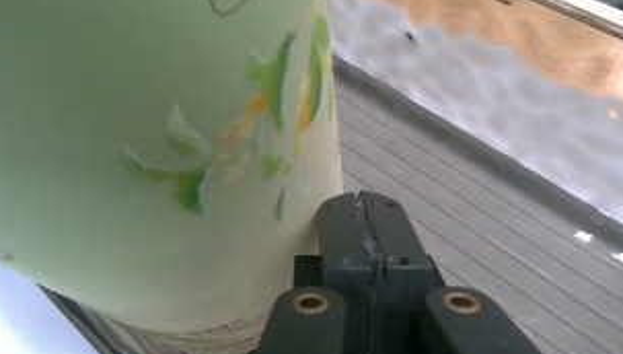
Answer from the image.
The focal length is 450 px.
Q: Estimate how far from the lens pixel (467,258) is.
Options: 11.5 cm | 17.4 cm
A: 17.4 cm
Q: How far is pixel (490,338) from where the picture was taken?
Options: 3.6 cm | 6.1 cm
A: 6.1 cm
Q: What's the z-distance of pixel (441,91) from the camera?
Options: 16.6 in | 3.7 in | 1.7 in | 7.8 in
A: 7.8 in
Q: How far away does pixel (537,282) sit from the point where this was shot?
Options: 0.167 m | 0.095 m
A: 0.167 m
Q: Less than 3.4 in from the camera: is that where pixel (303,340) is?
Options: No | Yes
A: Yes
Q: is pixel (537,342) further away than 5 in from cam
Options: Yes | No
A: Yes
